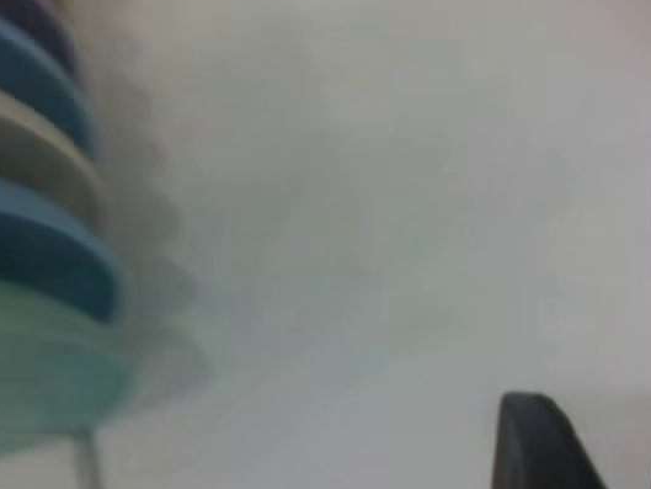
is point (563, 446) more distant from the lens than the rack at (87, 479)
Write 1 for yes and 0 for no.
0

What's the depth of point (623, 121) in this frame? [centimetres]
Depth: 38.6 centimetres.

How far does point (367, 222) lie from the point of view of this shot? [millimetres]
That's 385 millimetres.

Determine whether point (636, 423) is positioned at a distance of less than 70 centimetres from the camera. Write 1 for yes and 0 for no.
1

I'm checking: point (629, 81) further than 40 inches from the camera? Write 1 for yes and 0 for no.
0

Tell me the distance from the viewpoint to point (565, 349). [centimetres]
Estimated at 34.7 centimetres.

